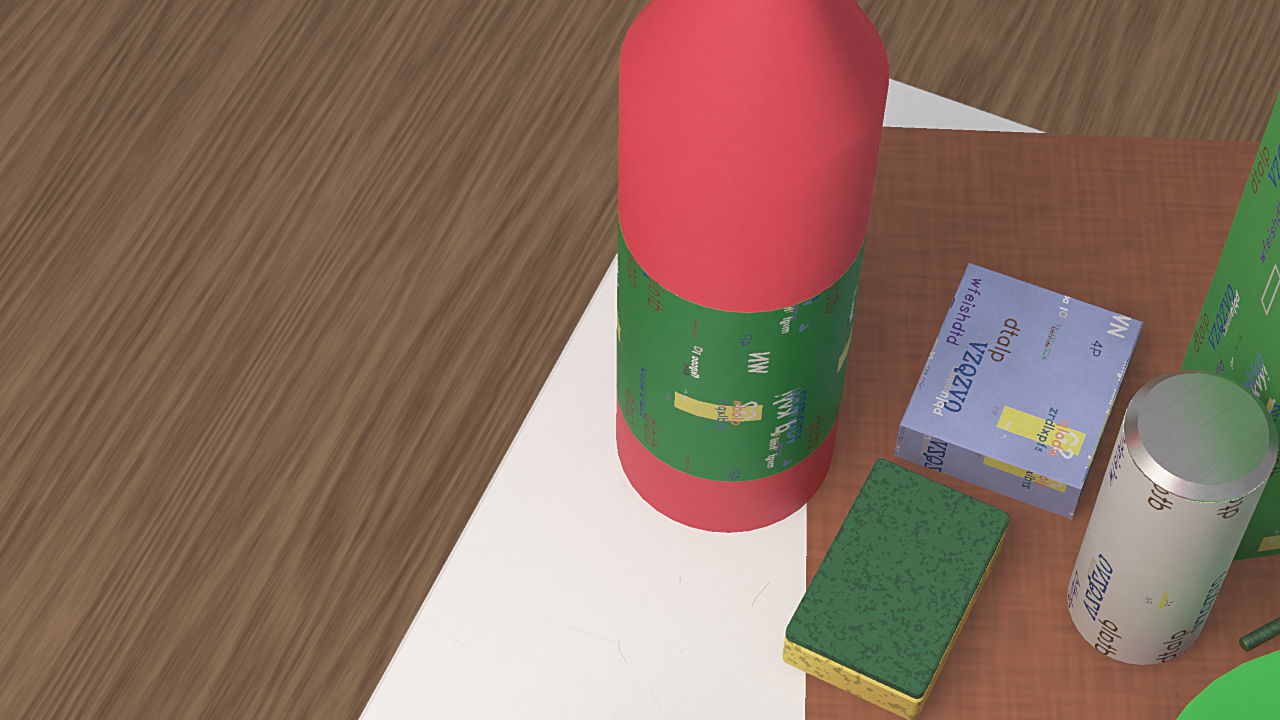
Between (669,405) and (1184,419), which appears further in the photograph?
(669,405)

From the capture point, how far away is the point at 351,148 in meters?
2.07

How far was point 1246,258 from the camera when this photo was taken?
894 millimetres

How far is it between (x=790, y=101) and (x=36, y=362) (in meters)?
1.28

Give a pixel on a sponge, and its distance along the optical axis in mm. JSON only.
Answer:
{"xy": [895, 588], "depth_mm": 950}

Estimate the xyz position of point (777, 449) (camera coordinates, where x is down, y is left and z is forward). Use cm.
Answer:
(3.4, -5.2, 94.4)

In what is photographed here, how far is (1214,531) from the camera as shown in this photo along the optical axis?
871 millimetres

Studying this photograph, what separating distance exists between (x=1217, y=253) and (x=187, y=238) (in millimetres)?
1129

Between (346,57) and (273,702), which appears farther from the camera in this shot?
(346,57)

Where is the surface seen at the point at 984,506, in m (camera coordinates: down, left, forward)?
(0.056, -0.133, 0.970)

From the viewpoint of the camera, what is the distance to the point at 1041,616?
0.97 m

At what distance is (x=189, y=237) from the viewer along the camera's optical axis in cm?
201.8

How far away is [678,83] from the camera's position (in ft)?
2.60

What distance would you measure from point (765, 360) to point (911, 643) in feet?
0.42

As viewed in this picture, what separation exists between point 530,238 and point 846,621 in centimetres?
111.0

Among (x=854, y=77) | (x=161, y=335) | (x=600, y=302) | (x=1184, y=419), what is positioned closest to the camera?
(x=854, y=77)

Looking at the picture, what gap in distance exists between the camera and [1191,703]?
931mm

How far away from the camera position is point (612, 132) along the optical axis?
2082 millimetres
